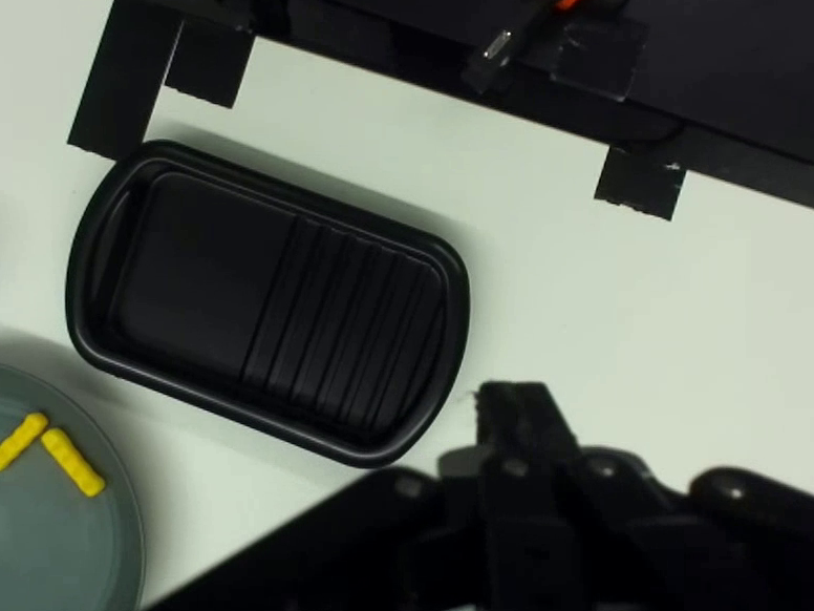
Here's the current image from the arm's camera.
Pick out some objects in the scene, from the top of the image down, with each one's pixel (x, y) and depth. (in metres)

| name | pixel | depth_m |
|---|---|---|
| black rectangular tray | [337, 331] | 0.509 |
| yellow toy french fry | [55, 441] | 0.517 |

